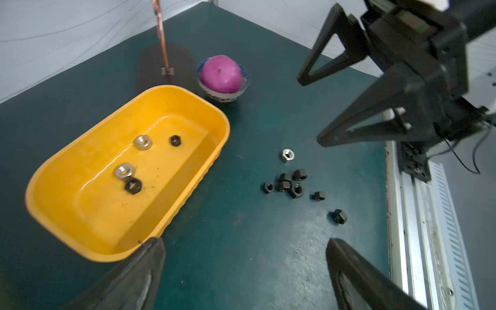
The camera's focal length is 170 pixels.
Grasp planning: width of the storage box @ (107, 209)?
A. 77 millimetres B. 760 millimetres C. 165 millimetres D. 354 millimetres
C.
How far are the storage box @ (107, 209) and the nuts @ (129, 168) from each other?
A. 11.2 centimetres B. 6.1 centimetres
B.
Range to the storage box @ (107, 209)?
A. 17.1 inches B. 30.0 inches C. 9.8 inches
C.
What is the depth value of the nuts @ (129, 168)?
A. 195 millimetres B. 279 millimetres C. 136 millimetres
B.
